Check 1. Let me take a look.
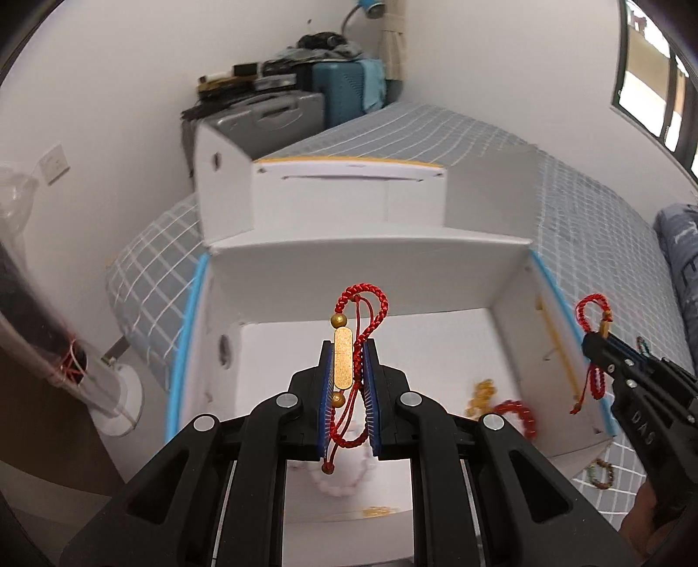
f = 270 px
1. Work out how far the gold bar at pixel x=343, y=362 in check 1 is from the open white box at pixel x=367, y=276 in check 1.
6.1 inches
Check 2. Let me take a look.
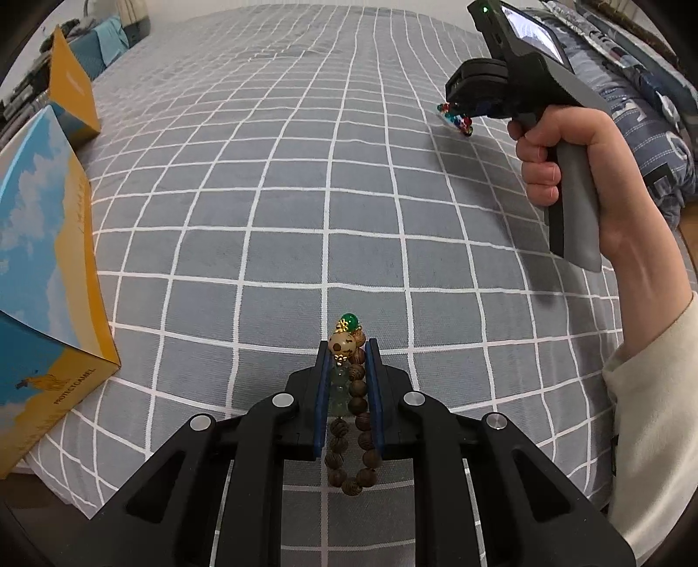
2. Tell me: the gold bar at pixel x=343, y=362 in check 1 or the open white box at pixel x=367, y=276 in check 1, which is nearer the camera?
The gold bar
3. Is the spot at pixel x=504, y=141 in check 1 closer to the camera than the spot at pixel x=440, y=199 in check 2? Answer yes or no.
No
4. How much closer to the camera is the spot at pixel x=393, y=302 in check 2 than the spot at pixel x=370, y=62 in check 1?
26.5 inches
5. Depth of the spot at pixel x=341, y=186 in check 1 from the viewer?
16.6 inches
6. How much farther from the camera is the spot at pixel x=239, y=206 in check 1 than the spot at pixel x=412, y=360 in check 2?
7.5 inches
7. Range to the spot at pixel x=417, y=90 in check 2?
12.6 inches
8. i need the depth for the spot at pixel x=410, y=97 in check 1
41.1 inches
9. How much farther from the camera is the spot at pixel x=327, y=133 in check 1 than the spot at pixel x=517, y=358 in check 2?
24.1 inches
